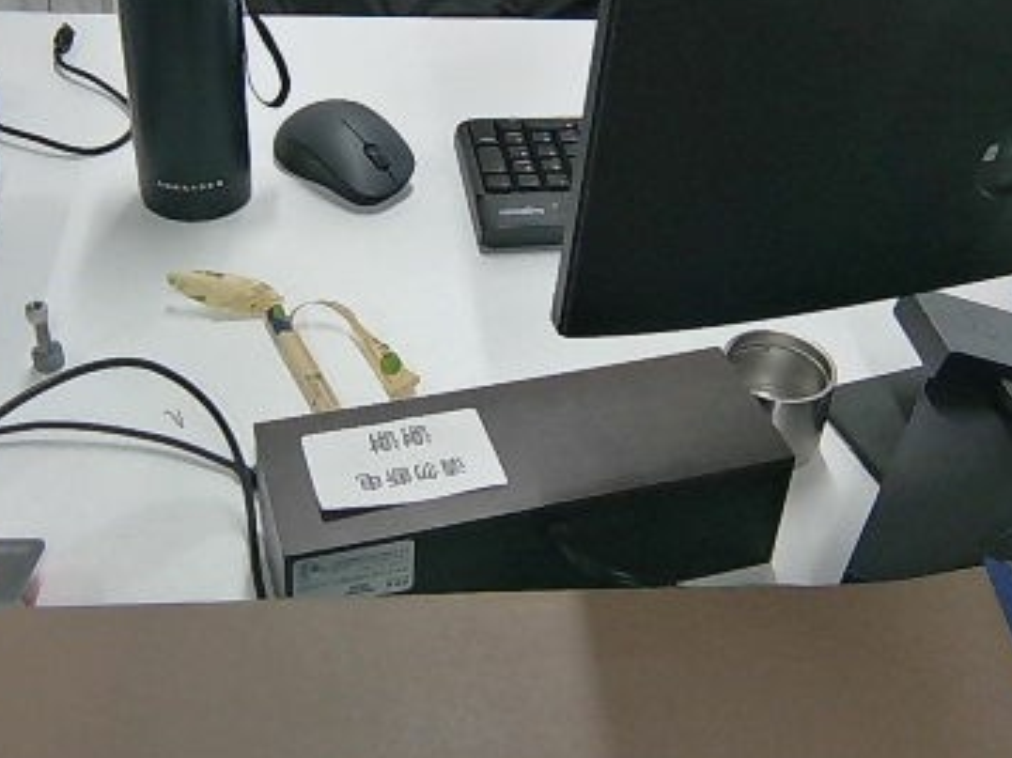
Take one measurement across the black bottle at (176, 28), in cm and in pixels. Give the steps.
Real span ≈ 6.7 cm
Opposite edges: (123, 34), (241, 21)
Apparent span = √((241 − 123)² + (34 − 21)²) = 119 px
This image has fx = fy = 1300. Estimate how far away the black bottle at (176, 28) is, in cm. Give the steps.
Depth = focal length × real span / apparent span = 1300 × 6.7 / 119 = 73.2 cm
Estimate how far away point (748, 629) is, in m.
0.447
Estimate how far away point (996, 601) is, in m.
0.462
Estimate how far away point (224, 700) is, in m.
0.413
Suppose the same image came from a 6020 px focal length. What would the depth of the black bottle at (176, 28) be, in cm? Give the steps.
Depth = focal length × real span / apparent span = 6020 × 6.7 / 119 = 338.9 cm
